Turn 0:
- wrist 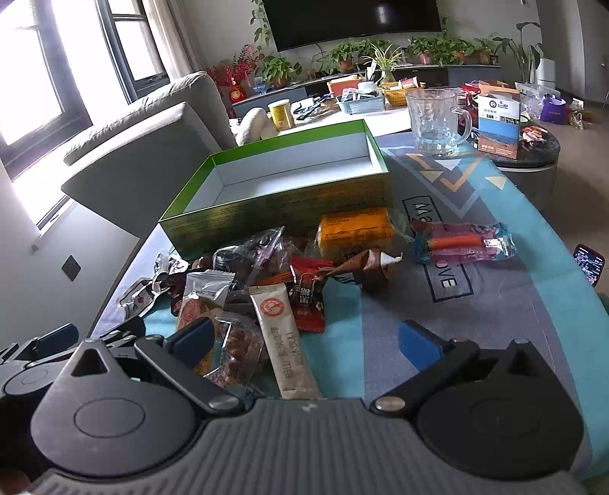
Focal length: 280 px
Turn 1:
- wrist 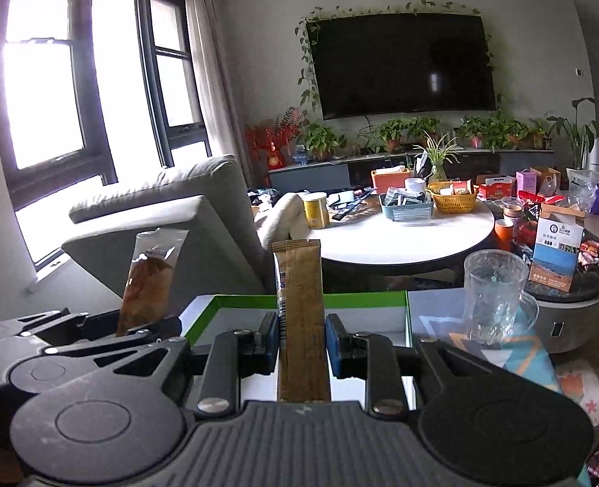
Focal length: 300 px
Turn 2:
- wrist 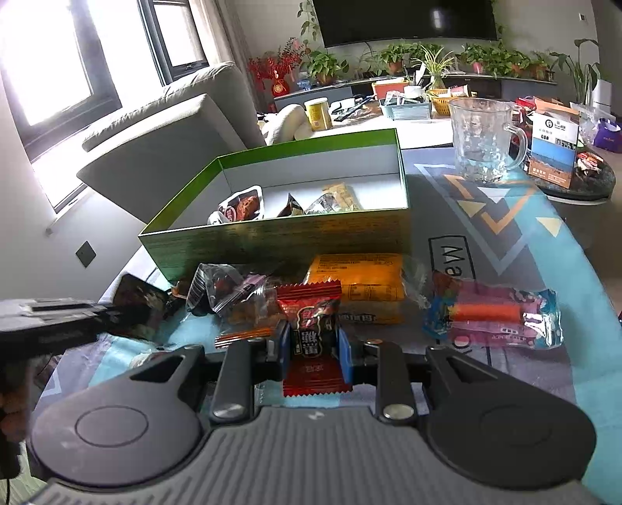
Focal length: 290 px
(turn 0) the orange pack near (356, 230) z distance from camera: 259 millimeters
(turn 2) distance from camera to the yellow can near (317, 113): 963 millimeters
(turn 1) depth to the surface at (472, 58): 1906 millimeters
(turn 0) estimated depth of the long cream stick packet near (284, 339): 203 millimeters
